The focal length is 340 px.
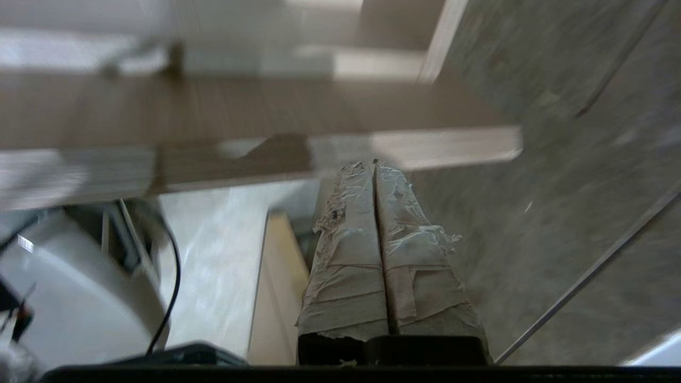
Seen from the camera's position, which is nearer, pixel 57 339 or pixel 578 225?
pixel 578 225

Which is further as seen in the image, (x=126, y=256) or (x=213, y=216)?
(x=213, y=216)

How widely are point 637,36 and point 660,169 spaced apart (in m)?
0.082

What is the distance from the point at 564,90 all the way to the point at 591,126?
3.3 centimetres

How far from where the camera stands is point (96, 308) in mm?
465

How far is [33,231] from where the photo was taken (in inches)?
14.53

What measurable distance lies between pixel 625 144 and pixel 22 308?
2.011 feet

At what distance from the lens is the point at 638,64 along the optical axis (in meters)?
0.210

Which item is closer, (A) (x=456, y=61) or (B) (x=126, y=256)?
(A) (x=456, y=61)

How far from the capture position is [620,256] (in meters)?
0.234

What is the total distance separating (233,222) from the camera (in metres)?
0.777

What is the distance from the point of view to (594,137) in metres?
0.238

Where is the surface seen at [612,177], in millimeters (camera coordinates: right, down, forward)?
(184, -11, 231)

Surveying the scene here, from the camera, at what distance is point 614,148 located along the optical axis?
22.8cm

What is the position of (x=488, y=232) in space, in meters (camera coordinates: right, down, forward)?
(0.146, 0.039, 0.340)

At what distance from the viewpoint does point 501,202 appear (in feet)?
1.045

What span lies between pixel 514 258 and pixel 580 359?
90 millimetres

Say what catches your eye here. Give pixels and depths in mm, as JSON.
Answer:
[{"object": "tiled floor", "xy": [223, 256], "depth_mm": 838}]
